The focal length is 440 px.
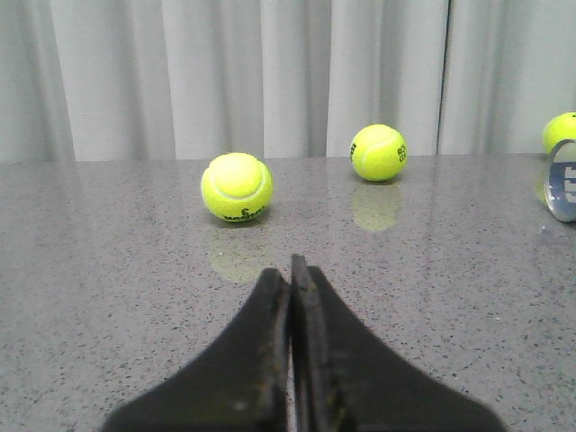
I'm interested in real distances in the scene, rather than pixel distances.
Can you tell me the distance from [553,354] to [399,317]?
3.35 inches

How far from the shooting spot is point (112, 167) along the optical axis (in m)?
0.695

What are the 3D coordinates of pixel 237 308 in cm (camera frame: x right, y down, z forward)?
(-3.6, 7.8, 30.6)

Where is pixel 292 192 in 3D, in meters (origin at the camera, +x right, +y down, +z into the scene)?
(0.004, -0.005, 0.533)

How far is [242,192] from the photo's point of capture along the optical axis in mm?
418

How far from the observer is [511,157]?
2.049 ft

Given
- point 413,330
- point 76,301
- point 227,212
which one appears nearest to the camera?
point 413,330

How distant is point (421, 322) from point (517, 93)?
1.652ft

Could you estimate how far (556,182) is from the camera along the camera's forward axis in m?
0.434

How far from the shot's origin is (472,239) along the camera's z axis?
385mm

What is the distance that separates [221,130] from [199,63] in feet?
0.334

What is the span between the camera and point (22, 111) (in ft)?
2.236

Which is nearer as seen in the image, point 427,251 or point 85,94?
point 427,251

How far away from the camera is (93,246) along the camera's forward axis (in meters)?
0.418

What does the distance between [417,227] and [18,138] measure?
620mm

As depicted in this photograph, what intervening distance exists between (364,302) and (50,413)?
192 millimetres

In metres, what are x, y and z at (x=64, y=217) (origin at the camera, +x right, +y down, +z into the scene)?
(-0.251, 0.024, 0.497)

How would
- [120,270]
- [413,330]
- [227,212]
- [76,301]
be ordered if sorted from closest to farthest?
[413,330]
[76,301]
[120,270]
[227,212]

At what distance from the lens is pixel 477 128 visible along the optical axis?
0.659 meters

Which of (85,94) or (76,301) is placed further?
(85,94)

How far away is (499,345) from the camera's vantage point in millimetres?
255

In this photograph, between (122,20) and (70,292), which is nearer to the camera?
(70,292)

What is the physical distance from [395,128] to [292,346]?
60.1 cm
